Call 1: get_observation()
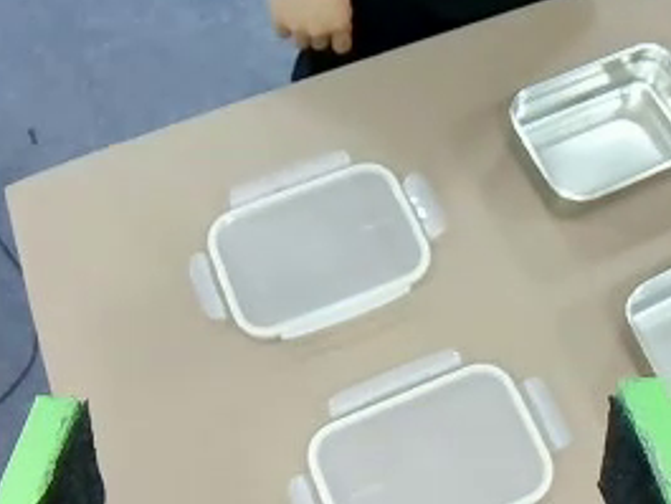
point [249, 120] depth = 90.0 cm.
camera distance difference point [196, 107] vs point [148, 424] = 117.3 cm.
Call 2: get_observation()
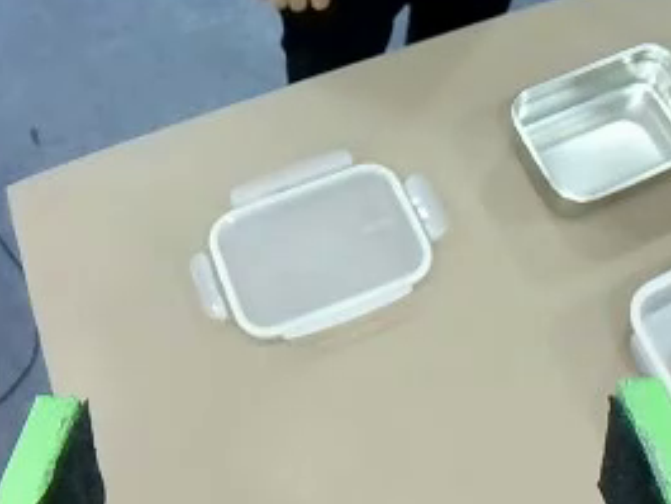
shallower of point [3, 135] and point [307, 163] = Point [307, 163].
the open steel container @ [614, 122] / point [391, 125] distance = 22.6 cm.
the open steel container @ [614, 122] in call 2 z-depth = 88.8 cm.
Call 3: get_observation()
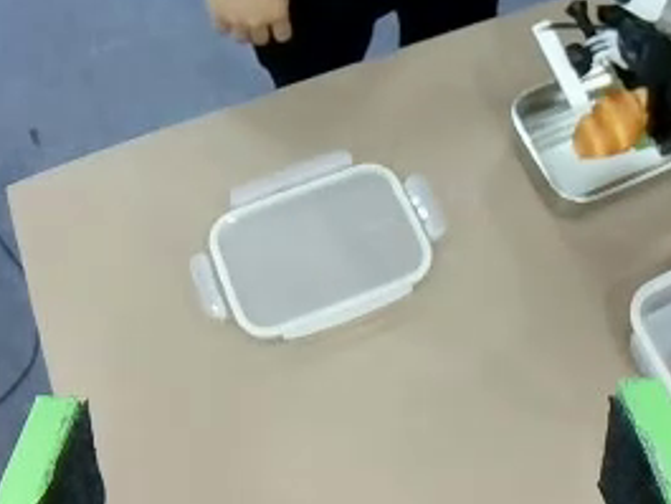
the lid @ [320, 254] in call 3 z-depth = 83.7 cm.
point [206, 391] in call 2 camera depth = 79.4 cm.
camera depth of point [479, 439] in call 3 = 76.6 cm.
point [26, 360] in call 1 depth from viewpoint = 173.9 cm.
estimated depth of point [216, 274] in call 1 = 82.9 cm.
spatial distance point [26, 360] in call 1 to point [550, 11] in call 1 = 125.2 cm.
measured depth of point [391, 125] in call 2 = 89.3 cm.
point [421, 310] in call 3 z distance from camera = 81.6 cm.
